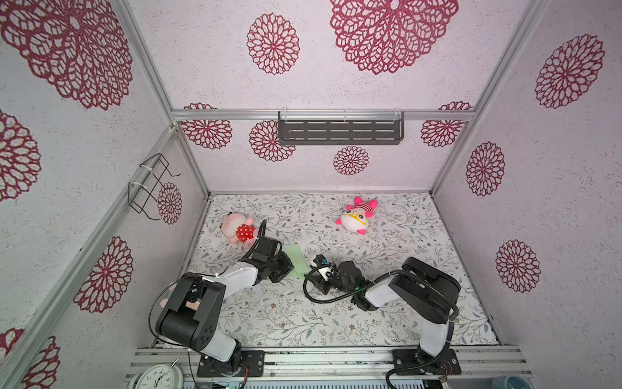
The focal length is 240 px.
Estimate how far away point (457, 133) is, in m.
1.03
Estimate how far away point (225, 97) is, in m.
0.91
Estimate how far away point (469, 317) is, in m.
0.85
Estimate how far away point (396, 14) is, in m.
0.72
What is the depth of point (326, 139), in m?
0.95
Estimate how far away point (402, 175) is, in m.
1.22
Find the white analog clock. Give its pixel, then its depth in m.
(160, 375), 0.698 m
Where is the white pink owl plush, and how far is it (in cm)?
(355, 218), 104.0 cm
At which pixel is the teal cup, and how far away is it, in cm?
(506, 382), 66.4 cm
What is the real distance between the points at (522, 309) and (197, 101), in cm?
134.5
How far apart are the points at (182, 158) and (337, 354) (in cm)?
100.4
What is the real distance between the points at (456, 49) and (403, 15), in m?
0.22
